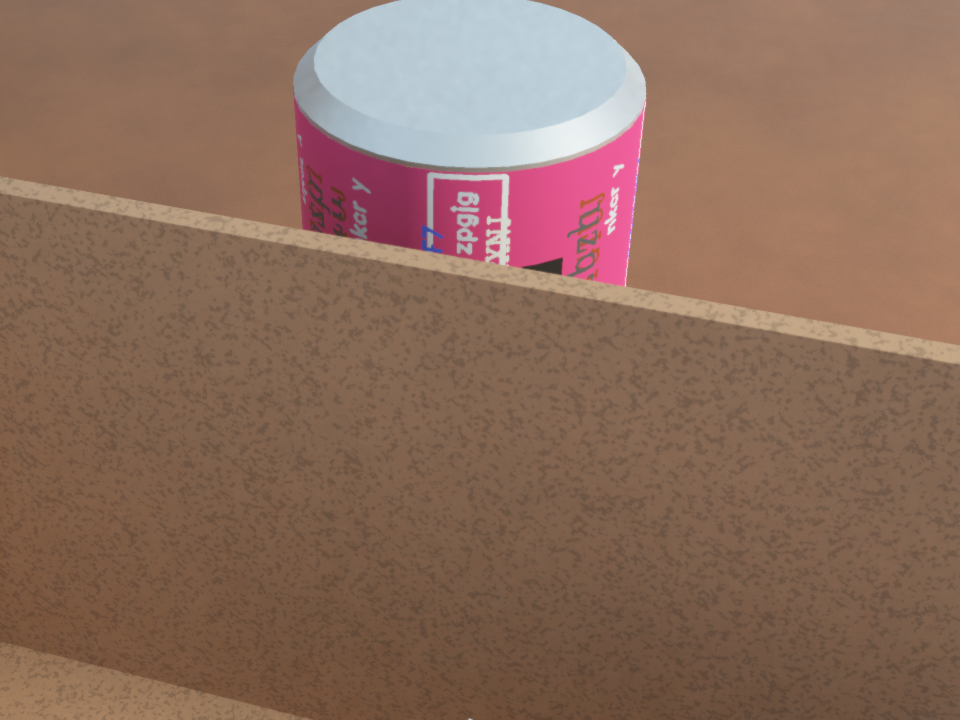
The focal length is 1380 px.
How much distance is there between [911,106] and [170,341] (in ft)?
1.18

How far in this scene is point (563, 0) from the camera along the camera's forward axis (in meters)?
0.57

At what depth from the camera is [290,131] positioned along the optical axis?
1.575ft

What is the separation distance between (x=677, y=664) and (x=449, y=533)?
4.7 centimetres

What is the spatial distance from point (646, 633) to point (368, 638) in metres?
0.06

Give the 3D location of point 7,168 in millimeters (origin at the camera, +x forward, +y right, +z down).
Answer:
(456, -157, -63)

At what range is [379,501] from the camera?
0.24m

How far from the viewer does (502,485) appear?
227 mm

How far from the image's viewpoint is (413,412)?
223 mm

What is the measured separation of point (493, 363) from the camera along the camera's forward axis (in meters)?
0.21

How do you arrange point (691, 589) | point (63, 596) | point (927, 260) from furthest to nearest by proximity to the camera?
point (927, 260)
point (63, 596)
point (691, 589)

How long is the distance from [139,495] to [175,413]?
25 millimetres

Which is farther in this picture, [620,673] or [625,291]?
[620,673]

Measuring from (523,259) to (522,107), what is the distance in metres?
0.03

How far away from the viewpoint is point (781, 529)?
0.22 metres

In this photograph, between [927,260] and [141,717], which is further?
[927,260]

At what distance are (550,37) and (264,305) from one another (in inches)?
3.33

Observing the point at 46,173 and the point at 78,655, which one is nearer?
the point at 78,655

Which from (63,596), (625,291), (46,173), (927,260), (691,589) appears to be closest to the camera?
(625,291)

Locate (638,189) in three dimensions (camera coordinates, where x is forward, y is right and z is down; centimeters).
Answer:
(45.5, 5.2, -5.6)

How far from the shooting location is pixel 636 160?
10.12 inches

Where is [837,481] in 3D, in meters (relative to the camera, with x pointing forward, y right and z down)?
(0.208, 0.054, 0.018)

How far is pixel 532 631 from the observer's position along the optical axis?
0.25m
